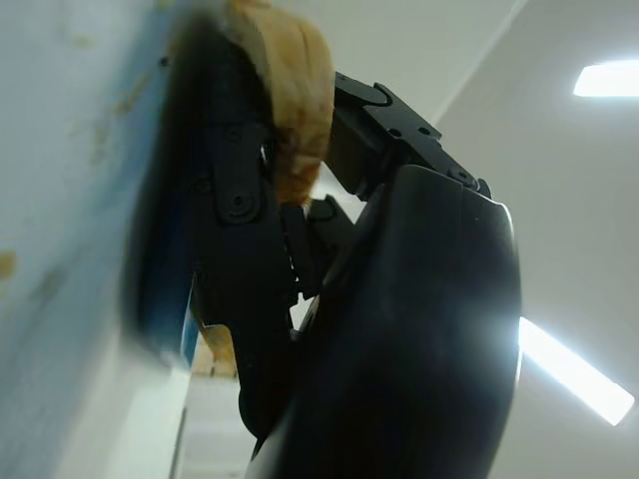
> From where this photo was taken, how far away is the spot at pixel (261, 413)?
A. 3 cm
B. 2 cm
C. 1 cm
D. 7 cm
D.
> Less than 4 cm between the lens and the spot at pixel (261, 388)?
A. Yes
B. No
B.
